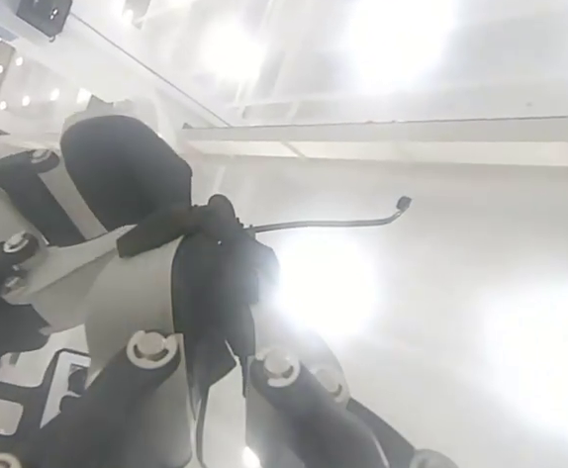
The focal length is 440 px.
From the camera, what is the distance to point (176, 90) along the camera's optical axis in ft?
20.546

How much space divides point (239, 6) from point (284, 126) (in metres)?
1.897

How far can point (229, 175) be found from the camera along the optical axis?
6059 millimetres

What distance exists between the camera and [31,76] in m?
6.126

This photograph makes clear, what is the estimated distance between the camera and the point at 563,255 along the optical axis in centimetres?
343.2

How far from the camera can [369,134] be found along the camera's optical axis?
4.173 meters

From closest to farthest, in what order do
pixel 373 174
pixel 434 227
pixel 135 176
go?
pixel 135 176 < pixel 434 227 < pixel 373 174

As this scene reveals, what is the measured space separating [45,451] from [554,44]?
162.82 inches

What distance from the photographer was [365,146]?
4.325 m

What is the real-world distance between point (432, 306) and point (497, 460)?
118.0cm

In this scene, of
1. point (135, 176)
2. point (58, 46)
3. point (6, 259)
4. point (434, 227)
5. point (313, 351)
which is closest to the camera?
point (313, 351)

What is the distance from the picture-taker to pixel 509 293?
356.0 centimetres

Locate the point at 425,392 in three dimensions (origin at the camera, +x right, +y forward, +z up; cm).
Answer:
(109.7, 370.1, -129.3)

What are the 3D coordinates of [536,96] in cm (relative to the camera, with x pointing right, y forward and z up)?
(177.2, 351.7, 97.6)

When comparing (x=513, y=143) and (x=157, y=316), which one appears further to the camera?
(x=513, y=143)

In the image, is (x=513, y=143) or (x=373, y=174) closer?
(x=513, y=143)

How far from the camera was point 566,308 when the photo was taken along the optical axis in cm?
332.6

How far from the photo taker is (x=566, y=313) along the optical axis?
331.6cm

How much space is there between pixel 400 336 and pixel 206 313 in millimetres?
4047

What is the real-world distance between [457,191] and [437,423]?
6.278 ft

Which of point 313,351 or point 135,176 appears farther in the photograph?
point 135,176

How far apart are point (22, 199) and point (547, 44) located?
4099 millimetres

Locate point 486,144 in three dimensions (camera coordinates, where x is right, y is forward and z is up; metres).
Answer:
(1.477, 3.605, 0.656)
